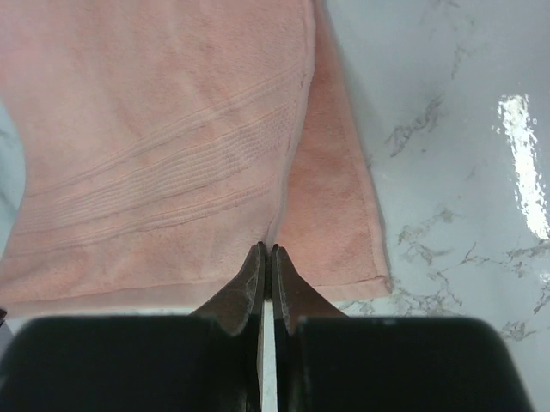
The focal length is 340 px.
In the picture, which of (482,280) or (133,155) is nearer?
(482,280)

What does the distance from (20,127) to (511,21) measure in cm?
41.9

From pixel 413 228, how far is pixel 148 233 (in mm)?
208

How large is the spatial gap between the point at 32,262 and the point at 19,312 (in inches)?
1.90

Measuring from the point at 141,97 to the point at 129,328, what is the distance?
265mm

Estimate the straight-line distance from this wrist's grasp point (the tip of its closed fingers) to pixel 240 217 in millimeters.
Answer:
97

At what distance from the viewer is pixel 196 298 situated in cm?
26.2

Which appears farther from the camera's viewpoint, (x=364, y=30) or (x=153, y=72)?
(x=153, y=72)

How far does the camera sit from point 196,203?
0.26 meters

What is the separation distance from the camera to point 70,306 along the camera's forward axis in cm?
30.6

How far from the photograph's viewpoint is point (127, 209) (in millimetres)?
292

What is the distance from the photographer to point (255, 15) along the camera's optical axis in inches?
8.06

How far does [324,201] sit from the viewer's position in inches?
9.07

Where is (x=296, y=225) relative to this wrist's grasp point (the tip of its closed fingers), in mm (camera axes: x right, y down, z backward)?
(18, -7, -98)

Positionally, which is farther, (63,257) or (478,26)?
(63,257)

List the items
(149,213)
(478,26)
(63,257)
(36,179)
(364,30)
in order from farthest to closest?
(36,179)
(63,257)
(149,213)
(364,30)
(478,26)

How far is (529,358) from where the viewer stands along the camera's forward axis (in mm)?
203

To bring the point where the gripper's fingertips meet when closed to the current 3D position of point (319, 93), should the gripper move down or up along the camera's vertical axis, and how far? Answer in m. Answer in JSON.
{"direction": "up", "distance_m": 0.090}

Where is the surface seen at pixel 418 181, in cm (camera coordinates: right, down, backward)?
(8.6, -1.5, -19.7)

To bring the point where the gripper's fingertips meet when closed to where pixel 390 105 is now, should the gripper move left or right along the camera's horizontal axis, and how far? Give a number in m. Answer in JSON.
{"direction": "right", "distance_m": 0.068}

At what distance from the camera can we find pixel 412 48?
175 millimetres

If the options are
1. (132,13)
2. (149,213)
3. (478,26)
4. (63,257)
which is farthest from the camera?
(63,257)

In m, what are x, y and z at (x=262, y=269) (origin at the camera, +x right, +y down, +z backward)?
(-0.004, 0.021, -0.114)

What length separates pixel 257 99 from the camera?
22.1 centimetres

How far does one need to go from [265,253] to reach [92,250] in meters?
0.24

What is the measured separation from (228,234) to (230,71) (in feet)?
0.37

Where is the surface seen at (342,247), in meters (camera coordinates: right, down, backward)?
(0.048, 0.029, -0.236)
